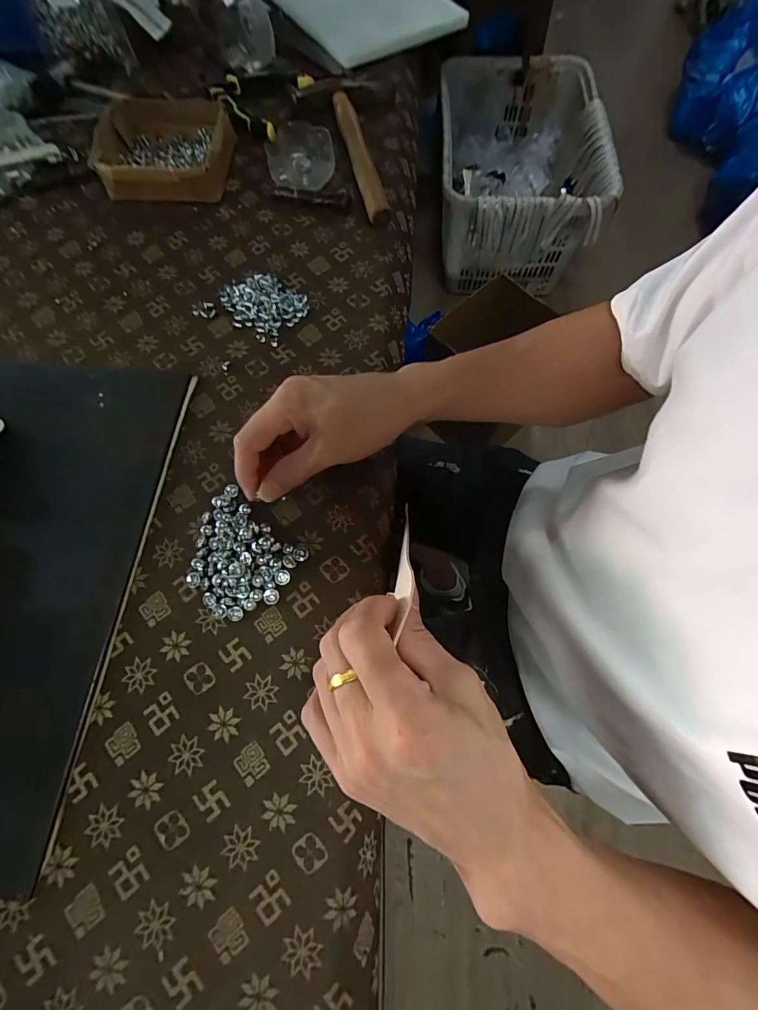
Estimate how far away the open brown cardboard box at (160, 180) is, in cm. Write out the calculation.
Opposite edges: (91, 148), (235, 148)
Physical span ≈ 16.6 cm
Span in the image = 235 − 91 = 144 px
Focal length ≈ 420 px
Depth = focal length × physical span / span in the image = 420 × 16.6 / 144 = 48.4 cm
